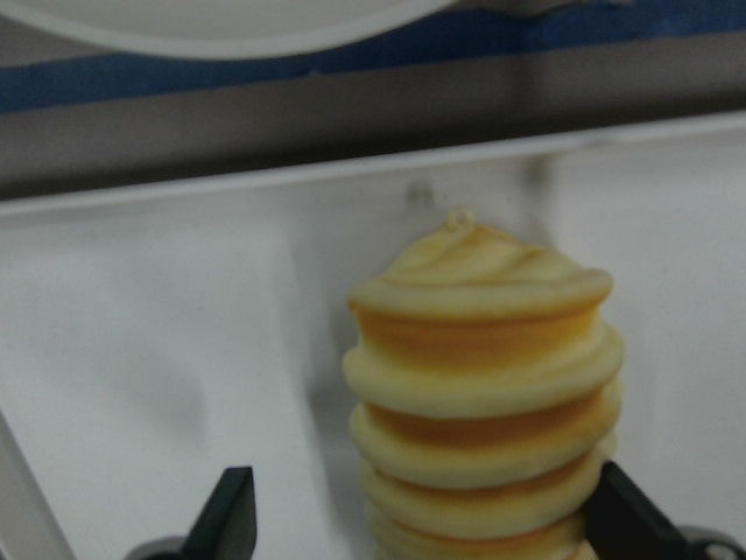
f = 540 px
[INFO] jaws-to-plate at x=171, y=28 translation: 1.9 inches left / 4.3 inches up / 2.0 inches back
